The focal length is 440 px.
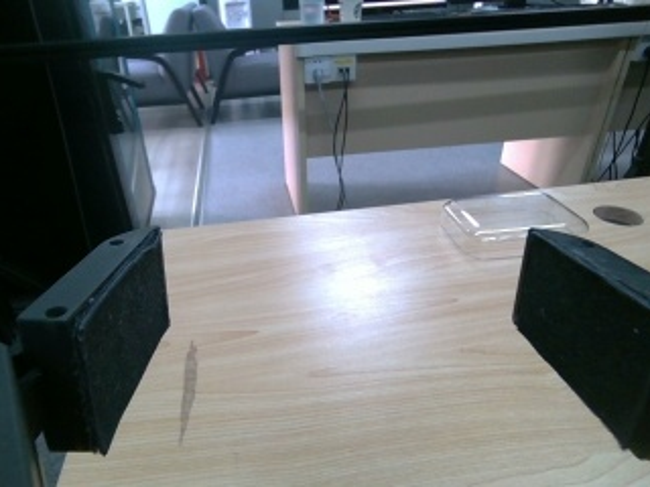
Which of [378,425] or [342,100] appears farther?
[342,100]

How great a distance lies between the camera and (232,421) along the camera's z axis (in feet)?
0.98

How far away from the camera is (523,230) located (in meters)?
0.51

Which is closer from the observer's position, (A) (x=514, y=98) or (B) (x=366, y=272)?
(B) (x=366, y=272)

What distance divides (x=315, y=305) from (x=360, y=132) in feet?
4.06

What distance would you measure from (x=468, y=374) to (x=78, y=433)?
0.31 metres

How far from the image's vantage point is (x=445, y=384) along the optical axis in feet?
1.08

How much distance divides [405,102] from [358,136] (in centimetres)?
19.4

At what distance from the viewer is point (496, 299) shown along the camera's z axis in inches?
16.24

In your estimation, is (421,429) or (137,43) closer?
(421,429)

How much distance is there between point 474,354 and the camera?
35.3 centimetres

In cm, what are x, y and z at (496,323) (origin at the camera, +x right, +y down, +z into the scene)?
(14.5, 6.8, 38.4)

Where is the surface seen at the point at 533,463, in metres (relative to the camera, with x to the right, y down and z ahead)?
(0.126, 0.134, 0.275)

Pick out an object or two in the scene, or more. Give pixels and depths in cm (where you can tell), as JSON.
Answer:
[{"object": "clear lid", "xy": [510, 216]}, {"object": "table", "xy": [354, 343], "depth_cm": 36.4}]

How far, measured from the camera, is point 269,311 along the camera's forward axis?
40.0cm

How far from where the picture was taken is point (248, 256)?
479 mm

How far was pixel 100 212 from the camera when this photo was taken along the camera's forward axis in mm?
1274

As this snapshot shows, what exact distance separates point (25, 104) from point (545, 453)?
1.30 m
